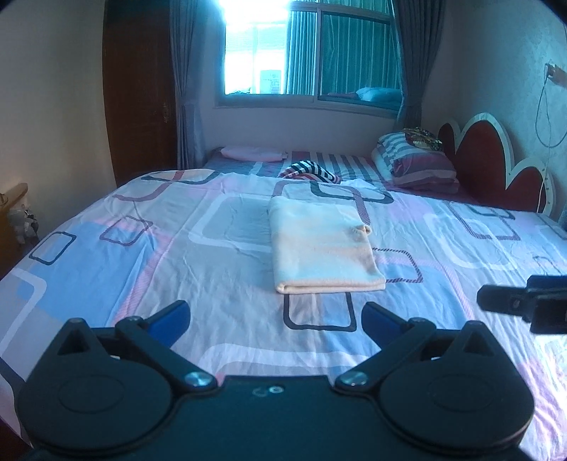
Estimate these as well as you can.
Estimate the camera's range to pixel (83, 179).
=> About 2.00 metres.
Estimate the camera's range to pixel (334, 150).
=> About 2.15 metres.
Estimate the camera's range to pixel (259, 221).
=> About 0.59 metres.
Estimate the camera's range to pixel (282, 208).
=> About 0.56 metres.
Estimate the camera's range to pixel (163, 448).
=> About 0.04 metres.
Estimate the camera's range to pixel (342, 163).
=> About 1.91 metres.
